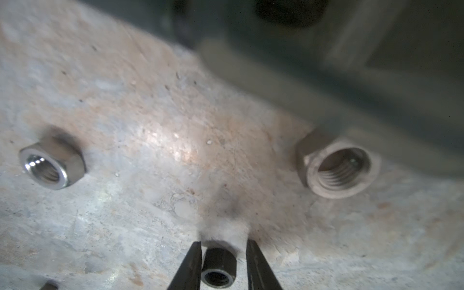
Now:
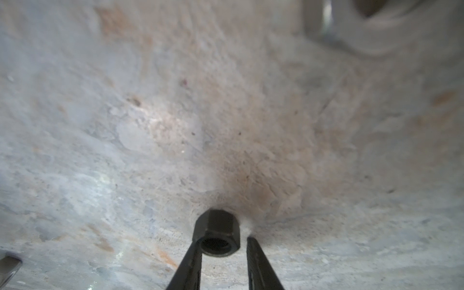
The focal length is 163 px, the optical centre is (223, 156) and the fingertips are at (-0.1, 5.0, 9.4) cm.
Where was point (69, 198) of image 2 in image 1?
[123, 243]
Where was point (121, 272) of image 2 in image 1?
out of view
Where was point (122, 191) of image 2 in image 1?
[166, 241]
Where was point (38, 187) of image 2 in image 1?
[103, 234]
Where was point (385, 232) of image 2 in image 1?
[365, 285]
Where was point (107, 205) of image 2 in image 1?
[151, 250]
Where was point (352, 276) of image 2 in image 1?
out of view
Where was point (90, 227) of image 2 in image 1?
[130, 264]
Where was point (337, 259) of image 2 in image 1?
out of view
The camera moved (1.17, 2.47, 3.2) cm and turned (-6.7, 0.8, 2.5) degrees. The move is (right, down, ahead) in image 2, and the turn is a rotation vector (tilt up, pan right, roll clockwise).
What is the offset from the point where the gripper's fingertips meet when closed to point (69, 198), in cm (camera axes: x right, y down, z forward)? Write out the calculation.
In image 1: (123, 243)
Lens distortion: small
Without the rotation = (123, 243) rotated by (6.7, -0.8, -2.5) degrees = (129, 224)
Parallax in x = 129 - 69 = 60 px
Pixels from centre = 129 - 223 = -94 px
Depth = (focal length * move right - pixels from centre * move ahead) / parallax = (163 * 1.17 - (-94) * 3.2) / 60 = (190.71 - (-300.8)) / 60 = 491.51 / 60 = 8.2 cm
Right of the camera ~ -7.8 cm
Down from the camera ~ 1.9 cm
From the fingertips = (right, down, depth) - fingertips = (-7.8, 1.9, 8.2) - (-0.1, 5.0, 9.4) = (-7.7, -3.1, -1.2) cm
Would the fingertips close on that exact spot? no
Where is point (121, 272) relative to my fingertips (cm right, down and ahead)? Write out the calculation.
In image 1: out of view, so can't triangulate
Depth ~ 13.1 cm
Right of the camera ~ -8.2 cm
Down from the camera ~ 8.7 cm
From the fingertips = (right, down, depth) - fingertips = (-8.2, 8.7, 13.1) - (-0.1, 5.0, 9.4) = (-8.1, 3.7, 3.7) cm
Would the fingertips close on that exact spot? no
